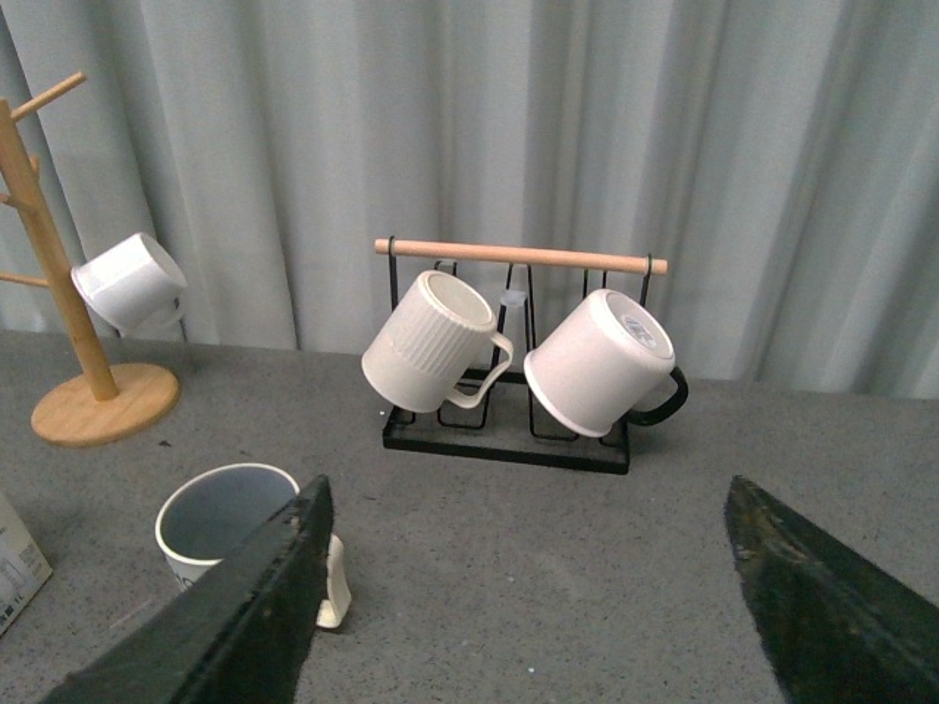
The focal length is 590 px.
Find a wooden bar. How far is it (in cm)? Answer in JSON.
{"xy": [405, 248], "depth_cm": 51.1}
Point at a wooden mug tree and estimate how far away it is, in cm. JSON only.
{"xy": [106, 404], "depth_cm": 58.7}
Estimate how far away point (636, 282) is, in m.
0.517
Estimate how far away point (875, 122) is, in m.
0.548
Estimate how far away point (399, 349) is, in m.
0.472
